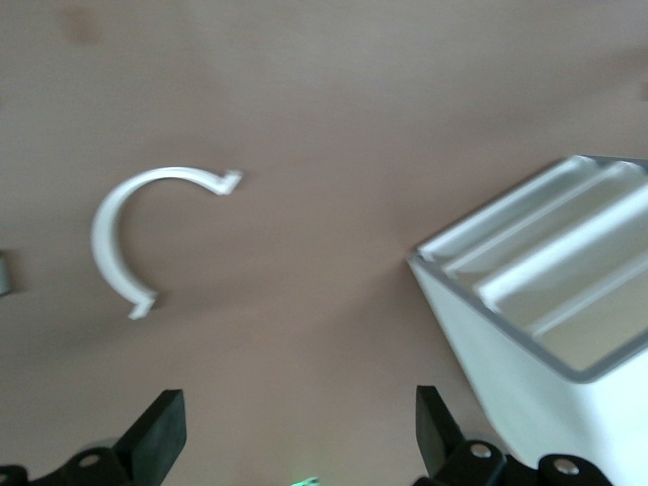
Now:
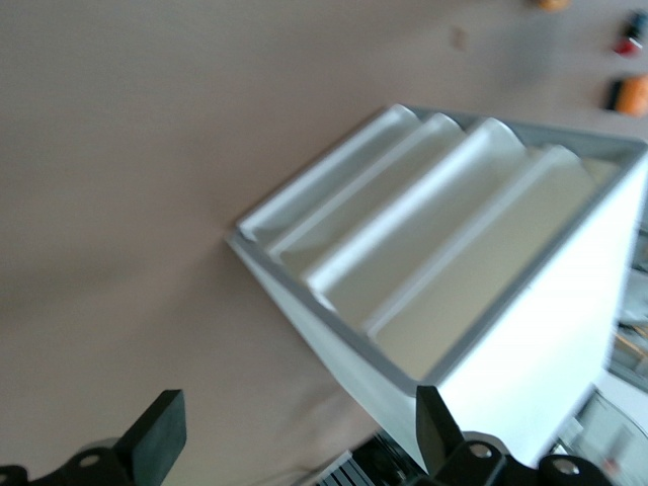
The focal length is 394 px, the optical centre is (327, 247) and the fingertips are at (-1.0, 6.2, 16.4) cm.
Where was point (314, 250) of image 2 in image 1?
[484, 271]
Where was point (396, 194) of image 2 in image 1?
[568, 226]
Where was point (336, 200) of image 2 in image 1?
[508, 232]
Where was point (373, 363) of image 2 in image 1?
[537, 355]
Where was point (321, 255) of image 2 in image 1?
[491, 273]
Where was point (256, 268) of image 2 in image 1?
[430, 283]
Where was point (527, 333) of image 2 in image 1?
out of view
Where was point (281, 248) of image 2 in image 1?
[455, 267]
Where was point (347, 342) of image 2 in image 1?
[513, 337]
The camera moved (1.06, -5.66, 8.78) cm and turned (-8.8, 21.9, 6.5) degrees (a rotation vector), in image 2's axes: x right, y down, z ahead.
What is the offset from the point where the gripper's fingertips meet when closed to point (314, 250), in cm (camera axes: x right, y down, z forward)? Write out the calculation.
Match in image 1: (484, 271)
Lens distortion: small
Without the rotation = (484, 271) rotated by (8.8, -21.9, -6.5) degrees = (324, 202)
Shift in y = 202 − 250 = -48 px
Pixels from centre = 202 − 247 = -45 px
Depth = (focal length × move down − pixels from centre × move ahead) ÷ shift = (394 × (-5.66) − (-45) × 8.78) ÷ (-48) = (-2230.04 − (-395.1)) ÷ (-48) = -1834.94 ÷ (-48) = 38.2 cm
Right of the camera = (x − centre x) × depth ÷ focal length = (314 − 327) × 38.2 ÷ 394 = -1.3 cm
Down from the camera = (y − centre y) × depth ÷ focal length = (250 − 247) × 38.2 ÷ 394 = 0.3 cm
From the fingertips = (right, down, depth) − fingertips = (-1.3, 0.3, 38.2) − (-1.0, 6.2, 16.4) = (-0.3, -5.9, 21.8) cm
Would the fingertips close on that exact spot? no
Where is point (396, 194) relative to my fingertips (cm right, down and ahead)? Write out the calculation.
Match in image 1: (568, 226)
Lens distortion: small
Without the rotation = (568, 226) rotated by (8.8, -21.9, -6.5) degrees = (390, 155)
Shift in y = 155 − 194 = -39 px
Pixels from centre = 155 − 247 = -92 px
Depth = (focal length × move down − pixels from centre × move ahead) ÷ shift = (394 × (-5.66) − (-92) × 8.78) ÷ (-39) = (-2230.04 − (-807.76)) ÷ (-39) = -1422.28 ÷ (-39) = 36.5 cm
Right of the camera = (x − centre x) × depth ÷ focal length = (396 − 327) × 36.5 ÷ 394 = 6.4 cm
Down from the camera = (y − centre y) × depth ÷ focal length = (194 − 247) × 36.5 ÷ 394 = -4.9 cm
From the fingertips = (right, down, depth) − fingertips = (6.4, -4.9, 36.5) − (-1.0, 6.2, 16.4) = (7.4, -11.1, 20.1) cm
Would the fingertips close on that exact spot? no
